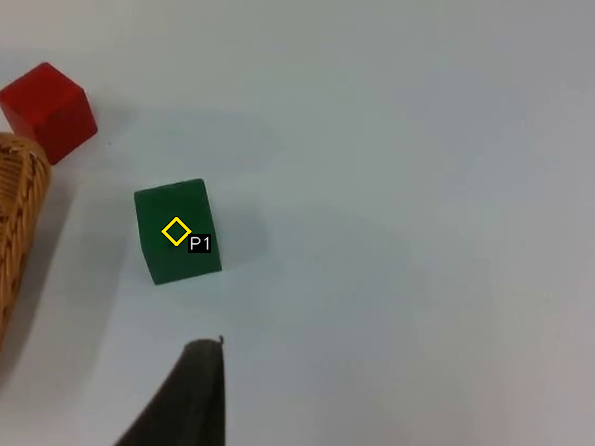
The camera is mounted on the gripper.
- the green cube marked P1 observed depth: 422 millimetres
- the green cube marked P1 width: 48 millimetres
